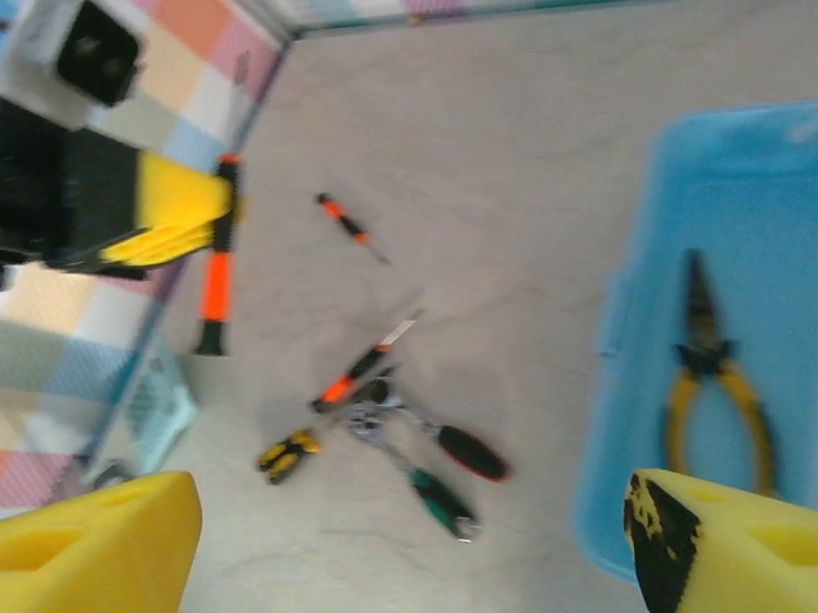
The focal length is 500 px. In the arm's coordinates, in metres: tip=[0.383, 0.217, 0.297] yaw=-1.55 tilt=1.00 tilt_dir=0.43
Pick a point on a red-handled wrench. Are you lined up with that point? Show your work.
Red-handled wrench: at (467, 450)
Spot straight below the gripper: (650, 520)
Offset right in the picture ≈ -0.115 m
Offset up in the picture ≈ 0.051 m
Picture right, in the arm's axes = (cos(yaw), sin(yaw)) = (cos(-1.55), sin(-1.55)) = (0.021, -1.000)
Picture up, in the arm's axes = (-sin(yaw), cos(yaw)) = (1.000, 0.021)
Move = offset right × picture right + offset up × picture up = -0.115 × (0.021, -1.000) + 0.051 × (1.000, 0.021) = (0.049, 0.116) m
Target = tip + move = (0.383, 0.217) + (0.049, 0.116) = (0.432, 0.333) m
Distance to move = √(0.049² + 0.116²) = 0.126 m
Lined up (within 0.02 m)? 0.126 ≥ 0.02, so no
